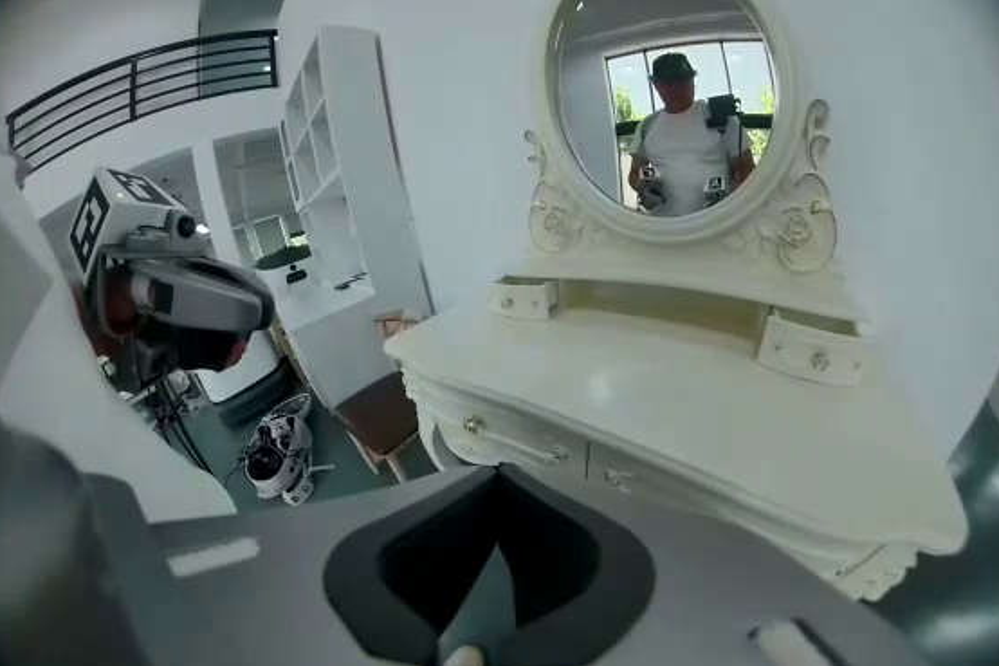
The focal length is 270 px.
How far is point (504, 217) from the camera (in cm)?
76.9
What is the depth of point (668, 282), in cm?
44.0
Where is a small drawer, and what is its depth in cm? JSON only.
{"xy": [520, 298], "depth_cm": 58.7}
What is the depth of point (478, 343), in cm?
53.4
